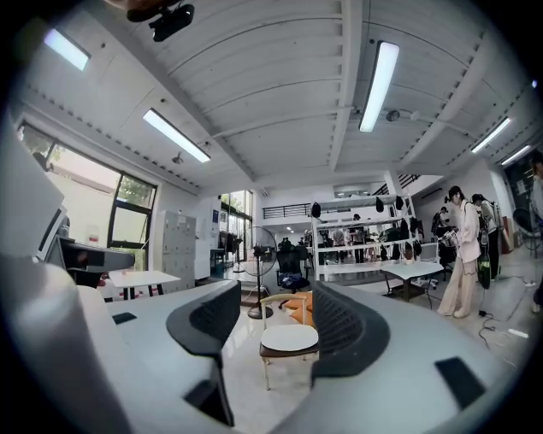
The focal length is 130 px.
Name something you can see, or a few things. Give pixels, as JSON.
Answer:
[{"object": "cushion", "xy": [290, 339]}]

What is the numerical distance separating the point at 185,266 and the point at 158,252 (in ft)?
2.542

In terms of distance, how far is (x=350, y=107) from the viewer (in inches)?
47.86

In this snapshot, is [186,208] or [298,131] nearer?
[298,131]

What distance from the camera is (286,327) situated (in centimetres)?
89.1

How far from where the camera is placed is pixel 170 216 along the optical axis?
2570 millimetres

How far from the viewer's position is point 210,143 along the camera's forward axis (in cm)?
212.8

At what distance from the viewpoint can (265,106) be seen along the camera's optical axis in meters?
1.528

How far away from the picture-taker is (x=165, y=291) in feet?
7.006

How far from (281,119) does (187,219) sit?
3.104 m

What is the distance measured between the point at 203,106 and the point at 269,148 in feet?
4.606

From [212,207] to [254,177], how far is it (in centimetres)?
227.9

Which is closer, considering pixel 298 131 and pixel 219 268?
pixel 298 131

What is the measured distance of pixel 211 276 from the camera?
3.535 metres

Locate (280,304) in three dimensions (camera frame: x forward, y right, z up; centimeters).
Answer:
(214.7, 16.7, -163.6)

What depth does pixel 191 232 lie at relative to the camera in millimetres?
3144

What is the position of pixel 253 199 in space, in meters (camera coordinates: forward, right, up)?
(7.056, -0.987, 0.962)

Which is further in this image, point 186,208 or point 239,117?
point 186,208
